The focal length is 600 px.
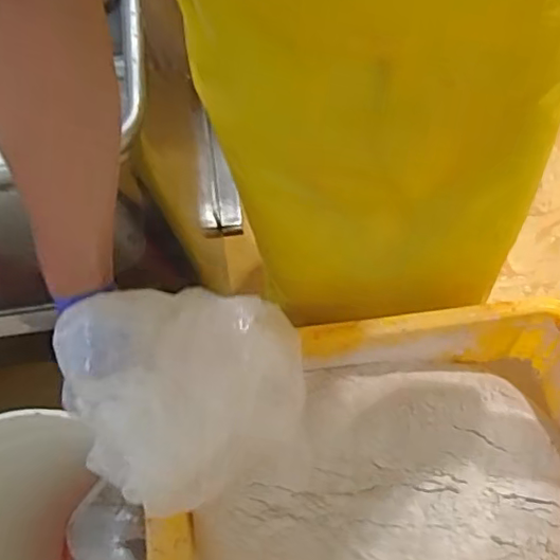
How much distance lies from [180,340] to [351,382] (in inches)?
10.62

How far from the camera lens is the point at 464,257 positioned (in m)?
0.667

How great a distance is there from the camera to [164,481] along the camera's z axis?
50.8 cm

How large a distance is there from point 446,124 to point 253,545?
19.41 inches

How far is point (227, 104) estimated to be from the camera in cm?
60.5

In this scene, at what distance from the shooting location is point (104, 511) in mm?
822

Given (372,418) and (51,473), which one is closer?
(372,418)

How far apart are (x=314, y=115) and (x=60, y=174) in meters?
0.215

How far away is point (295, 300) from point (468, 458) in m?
0.281

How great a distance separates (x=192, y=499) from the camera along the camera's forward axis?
20.06 inches

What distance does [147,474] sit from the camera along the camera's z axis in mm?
507

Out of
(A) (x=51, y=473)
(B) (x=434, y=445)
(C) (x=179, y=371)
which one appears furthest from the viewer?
(A) (x=51, y=473)

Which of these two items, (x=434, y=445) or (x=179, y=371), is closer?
(x=179, y=371)

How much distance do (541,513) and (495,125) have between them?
1.427ft

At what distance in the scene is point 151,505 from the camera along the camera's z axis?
1.657 ft

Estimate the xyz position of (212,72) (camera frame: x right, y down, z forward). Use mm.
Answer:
(-50, -170, 592)

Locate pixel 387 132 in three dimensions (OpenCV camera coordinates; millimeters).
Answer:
(103, -128, 579)

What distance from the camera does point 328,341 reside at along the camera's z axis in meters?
0.706

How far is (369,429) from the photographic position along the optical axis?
0.713m

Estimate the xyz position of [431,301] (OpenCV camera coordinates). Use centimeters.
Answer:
(17.6, 2.5, 68.6)

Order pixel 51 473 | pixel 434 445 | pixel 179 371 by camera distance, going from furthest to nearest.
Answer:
pixel 51 473 > pixel 434 445 > pixel 179 371

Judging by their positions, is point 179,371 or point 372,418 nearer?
point 179,371

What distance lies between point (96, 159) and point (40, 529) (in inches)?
25.35
